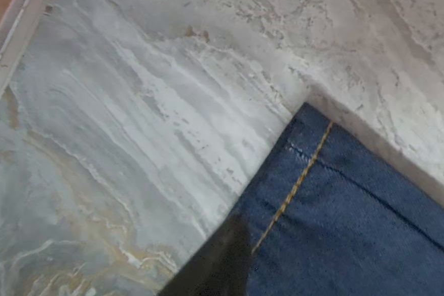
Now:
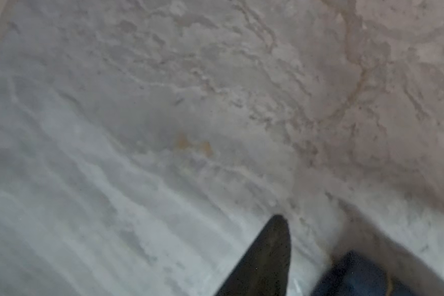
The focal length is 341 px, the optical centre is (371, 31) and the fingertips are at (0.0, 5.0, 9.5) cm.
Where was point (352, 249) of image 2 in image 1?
[306, 102]
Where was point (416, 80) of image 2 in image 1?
out of view
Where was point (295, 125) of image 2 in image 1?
[268, 19]
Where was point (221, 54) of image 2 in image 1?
out of view
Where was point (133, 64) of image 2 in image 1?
out of view
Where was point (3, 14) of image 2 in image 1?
out of view
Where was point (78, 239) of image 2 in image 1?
[114, 102]
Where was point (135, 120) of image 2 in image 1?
[157, 17]
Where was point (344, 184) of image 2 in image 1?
[302, 60]
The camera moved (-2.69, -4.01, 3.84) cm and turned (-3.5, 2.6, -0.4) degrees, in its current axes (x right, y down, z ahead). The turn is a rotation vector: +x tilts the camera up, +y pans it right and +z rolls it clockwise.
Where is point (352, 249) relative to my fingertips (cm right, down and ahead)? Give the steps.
Match in image 1: (306, 102)
Lens distortion: small
With the camera's turn undone = (306, 102) rotated by (3.5, -2.6, 0.4) degrees = (290, 81)
Parallax in y = 81 - 249 = -168 px
Pixels from centre = 81 - 31 = 50 px
Depth = (focal length * move down - pixels from centre * move ahead) / parallax = (341 * (-4.01) - 50 * 3.84) / (-168) = (-1367.41 - 192) / (-168) = -1559.41 / (-168) = 9.3 cm
Right of the camera ~ -0.5 cm
Down from the camera ~ 5.5 cm
From the fingertips = (right, down, depth) - fingertips = (-0.5, 5.5, 9.3) - (0.0, 5.0, 9.5) = (-0.5, 0.5, -0.2) cm
Is that point where the fingertips would close? yes
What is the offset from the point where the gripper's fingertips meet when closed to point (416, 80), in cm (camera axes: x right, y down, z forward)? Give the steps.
Match in image 1: out of view, so can't triangulate
Depth ~ 10.2 cm
Right of the camera = (x - centre x) * depth / focal length = (416 - 371) * 10.2 / 341 = 1.3 cm
Down from the camera = (y - centre y) * depth / focal length = (80 - 31) * 10.2 / 341 = 1.5 cm
From the fingertips = (right, down, depth) - fingertips = (1.3, 1.5, 10.2) - (0.0, 5.0, 9.5) = (1.3, -3.5, 0.7) cm
Is that point where the fingertips would close? no
